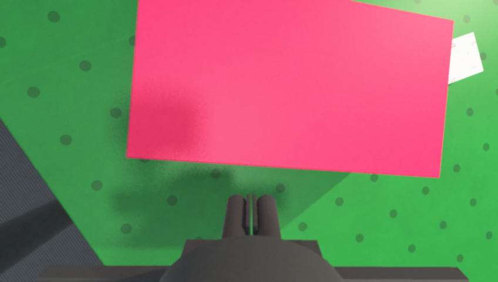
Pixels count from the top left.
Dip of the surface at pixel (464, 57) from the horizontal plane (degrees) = 0
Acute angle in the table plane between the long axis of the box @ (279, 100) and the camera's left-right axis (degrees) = 5
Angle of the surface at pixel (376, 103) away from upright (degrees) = 90
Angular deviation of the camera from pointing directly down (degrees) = 11
